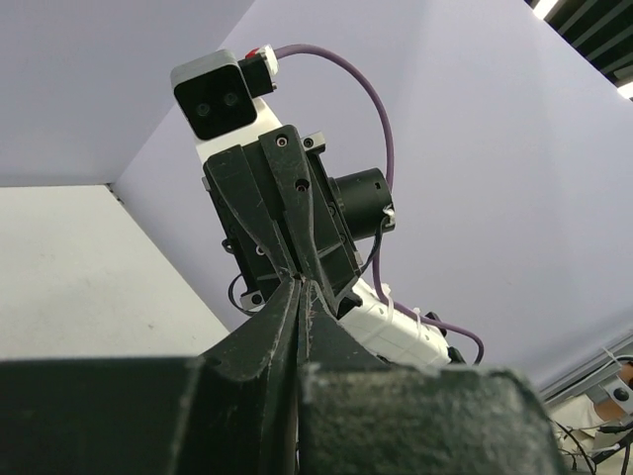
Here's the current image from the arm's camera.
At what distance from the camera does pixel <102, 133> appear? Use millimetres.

848 mm

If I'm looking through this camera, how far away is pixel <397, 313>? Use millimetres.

425 mm

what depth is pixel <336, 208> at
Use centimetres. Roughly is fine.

25 cm

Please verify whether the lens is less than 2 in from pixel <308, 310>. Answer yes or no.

no

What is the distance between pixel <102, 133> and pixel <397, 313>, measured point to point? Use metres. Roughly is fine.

0.77 m

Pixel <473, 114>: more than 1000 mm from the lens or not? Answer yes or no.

no

